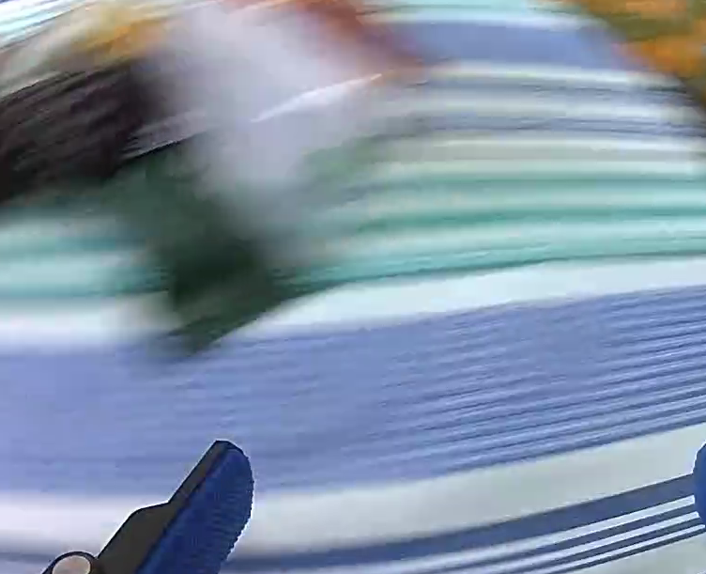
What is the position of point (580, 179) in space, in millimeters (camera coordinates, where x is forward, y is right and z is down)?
(220, 92, -45)

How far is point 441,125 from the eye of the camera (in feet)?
0.783

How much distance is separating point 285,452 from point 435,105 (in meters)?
0.168

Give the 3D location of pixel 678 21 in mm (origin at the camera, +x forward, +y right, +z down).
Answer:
(464, 311, -272)

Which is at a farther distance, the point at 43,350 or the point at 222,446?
the point at 43,350

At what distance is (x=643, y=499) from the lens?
136 mm

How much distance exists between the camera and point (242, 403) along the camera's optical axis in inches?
6.19

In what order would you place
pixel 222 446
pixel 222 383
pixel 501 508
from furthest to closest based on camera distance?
pixel 222 383 > pixel 501 508 > pixel 222 446

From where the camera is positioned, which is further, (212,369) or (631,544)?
(212,369)

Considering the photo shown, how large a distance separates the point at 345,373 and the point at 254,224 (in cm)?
6.1

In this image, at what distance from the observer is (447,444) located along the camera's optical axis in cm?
14.9

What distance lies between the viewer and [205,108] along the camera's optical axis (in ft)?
0.562

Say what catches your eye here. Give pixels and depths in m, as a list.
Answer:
- striped table cover [380,378]: 0.162 m

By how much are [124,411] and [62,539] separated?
0.042 meters

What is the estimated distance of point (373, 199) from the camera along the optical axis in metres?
0.208

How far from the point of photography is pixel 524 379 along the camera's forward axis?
0.162 meters

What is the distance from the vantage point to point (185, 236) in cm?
17.5

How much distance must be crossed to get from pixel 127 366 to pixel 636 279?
0.173 m
